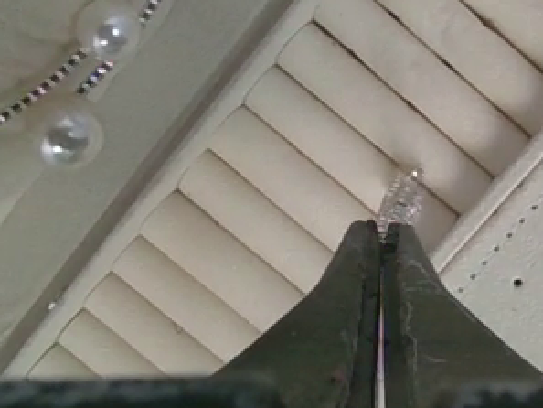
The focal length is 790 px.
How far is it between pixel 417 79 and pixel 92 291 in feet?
0.331

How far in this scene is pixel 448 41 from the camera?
179mm

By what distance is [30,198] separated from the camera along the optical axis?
0.201m

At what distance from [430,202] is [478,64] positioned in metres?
0.035

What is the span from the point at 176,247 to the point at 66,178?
32 mm

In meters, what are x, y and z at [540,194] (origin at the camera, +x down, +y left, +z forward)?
(-0.002, -0.062, 0.175)

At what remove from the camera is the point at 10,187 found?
0.189 m

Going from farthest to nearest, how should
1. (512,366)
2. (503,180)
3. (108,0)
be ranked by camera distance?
1. (503,180)
2. (108,0)
3. (512,366)

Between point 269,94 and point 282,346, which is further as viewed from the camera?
point 269,94

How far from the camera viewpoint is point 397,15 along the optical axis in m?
0.182

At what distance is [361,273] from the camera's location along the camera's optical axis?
0.376 feet

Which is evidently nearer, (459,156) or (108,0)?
(108,0)

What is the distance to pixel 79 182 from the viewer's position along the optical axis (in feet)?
0.647

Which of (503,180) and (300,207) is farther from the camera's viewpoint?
(300,207)

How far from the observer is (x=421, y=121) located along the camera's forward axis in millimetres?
185

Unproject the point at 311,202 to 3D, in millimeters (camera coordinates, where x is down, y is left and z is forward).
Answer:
(-1, -10, 196)

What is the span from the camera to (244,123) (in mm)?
198

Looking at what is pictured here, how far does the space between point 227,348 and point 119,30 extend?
0.094 meters

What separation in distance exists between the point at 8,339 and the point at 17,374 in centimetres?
1.2

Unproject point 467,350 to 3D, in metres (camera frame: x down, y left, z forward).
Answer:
(0.016, -0.022, 0.085)

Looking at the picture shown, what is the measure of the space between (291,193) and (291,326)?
10.2cm

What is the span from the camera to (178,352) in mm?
213

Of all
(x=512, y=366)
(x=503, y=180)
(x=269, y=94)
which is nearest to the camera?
(x=512, y=366)
